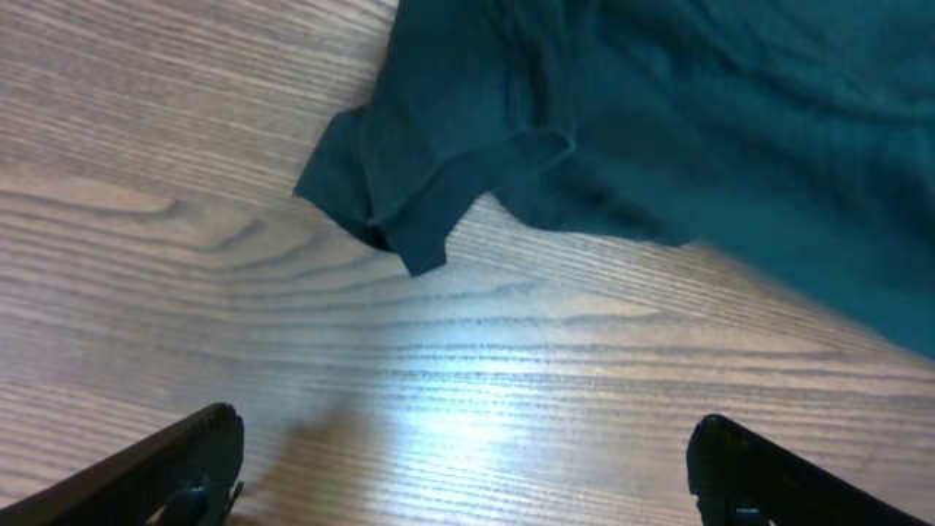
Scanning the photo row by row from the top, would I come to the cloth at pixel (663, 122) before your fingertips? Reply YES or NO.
YES
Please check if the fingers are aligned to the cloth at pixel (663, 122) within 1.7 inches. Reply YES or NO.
NO
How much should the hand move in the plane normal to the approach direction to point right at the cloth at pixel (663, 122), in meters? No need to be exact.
right by 0.09 meters and up by 0.03 meters
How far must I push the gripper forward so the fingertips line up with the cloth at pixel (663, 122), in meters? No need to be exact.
0.16 meters
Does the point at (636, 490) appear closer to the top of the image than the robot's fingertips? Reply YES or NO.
NO
